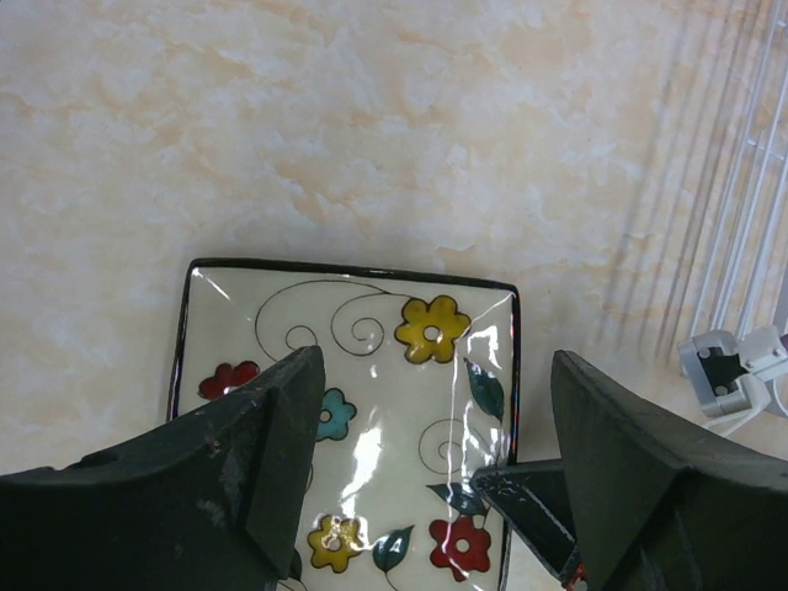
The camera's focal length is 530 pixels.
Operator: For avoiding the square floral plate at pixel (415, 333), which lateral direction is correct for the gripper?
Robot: right
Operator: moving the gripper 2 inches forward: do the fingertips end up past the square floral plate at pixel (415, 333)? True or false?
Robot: False
